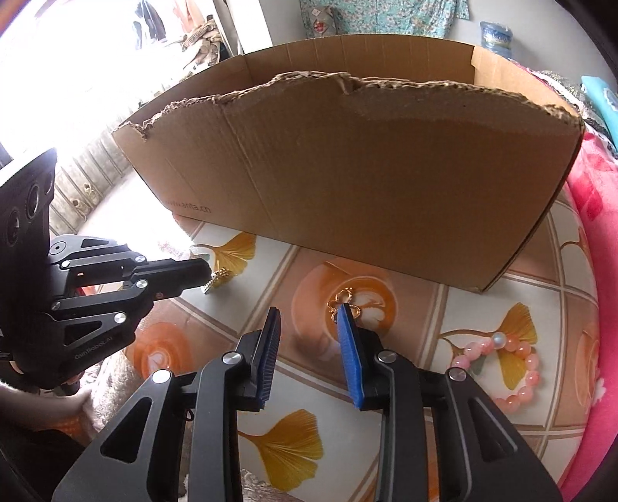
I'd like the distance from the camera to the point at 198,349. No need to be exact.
Around 5 inches
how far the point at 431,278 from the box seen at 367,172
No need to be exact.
Around 3 inches
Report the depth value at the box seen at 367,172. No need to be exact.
Around 3 inches
